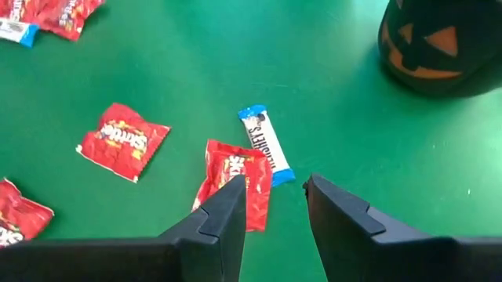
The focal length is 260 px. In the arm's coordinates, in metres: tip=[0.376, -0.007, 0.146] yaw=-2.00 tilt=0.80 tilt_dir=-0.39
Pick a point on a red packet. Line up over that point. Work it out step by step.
Red packet: at (25, 215)
Where the gripper would land: (271, 227)
Gap right in the picture ≈ -0.236 m
Gap up in the picture ≈ 0.007 m
Picture right, in the arm's axes = (cos(yaw), sin(yaw)) = (cos(-2.00), sin(-2.00)) = (-0.416, -0.909)
Picture up, in the arm's axes = (-sin(yaw), cos(yaw)) = (0.909, -0.416)
Move = gap right * picture right + gap up * picture up = -0.236 * (-0.416, -0.909) + 0.007 * (0.909, -0.416) = (0.105, 0.212) m
Goal = tip + move = (0.376, -0.007) + (0.105, 0.212) = (0.481, 0.205) m
Distance to move = sqrt(0.105^2 + 0.212^2) = 0.237 m
Lined up before moving (within 0.02 m)? 0.237 >= 0.02, so no
